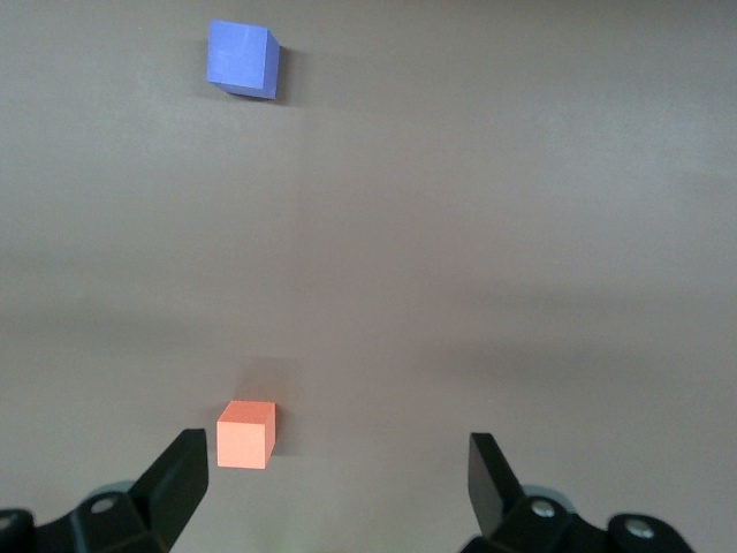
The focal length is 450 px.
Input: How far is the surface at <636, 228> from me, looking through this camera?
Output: 0.558 m
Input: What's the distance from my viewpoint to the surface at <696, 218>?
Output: 0.555 m
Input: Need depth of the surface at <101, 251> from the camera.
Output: 0.563 m
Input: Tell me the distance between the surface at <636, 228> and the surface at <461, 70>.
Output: 0.294 m
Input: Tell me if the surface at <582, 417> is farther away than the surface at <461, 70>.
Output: yes
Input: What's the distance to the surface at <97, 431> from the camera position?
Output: 0.617 m
